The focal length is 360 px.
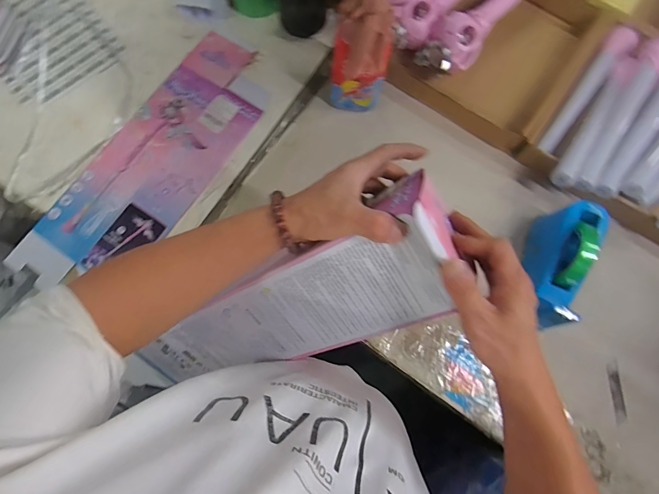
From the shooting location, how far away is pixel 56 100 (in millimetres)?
714

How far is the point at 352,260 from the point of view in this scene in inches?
12.74

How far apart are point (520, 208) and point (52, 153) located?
2.936 feet

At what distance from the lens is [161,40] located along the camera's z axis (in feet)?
2.437

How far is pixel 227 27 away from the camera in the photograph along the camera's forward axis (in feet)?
2.479

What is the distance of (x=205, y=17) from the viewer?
755mm

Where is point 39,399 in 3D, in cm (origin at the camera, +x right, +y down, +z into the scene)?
(-17.3, 9.1, 21.7)

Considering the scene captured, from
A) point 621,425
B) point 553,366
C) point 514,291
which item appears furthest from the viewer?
point 553,366

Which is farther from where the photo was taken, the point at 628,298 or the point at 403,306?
the point at 628,298

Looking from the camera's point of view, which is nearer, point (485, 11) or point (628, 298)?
point (628, 298)

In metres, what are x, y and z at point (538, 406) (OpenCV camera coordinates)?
(0.158, 0.121, 0.276)

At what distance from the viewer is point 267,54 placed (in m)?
0.733

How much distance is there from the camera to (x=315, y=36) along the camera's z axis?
752 mm

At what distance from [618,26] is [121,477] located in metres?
1.021

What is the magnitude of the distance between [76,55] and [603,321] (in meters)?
1.120

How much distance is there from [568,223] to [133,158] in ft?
2.481

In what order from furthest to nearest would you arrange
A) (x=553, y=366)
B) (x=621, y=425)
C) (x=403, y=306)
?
(x=553, y=366) > (x=621, y=425) > (x=403, y=306)

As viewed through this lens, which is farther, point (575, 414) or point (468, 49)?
point (468, 49)

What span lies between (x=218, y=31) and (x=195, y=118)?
8.22 inches

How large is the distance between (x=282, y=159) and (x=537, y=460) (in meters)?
0.583

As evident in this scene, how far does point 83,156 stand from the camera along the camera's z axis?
676 mm

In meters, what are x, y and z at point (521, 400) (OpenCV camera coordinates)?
(0.149, 0.119, 0.282)

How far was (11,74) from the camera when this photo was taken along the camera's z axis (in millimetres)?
726
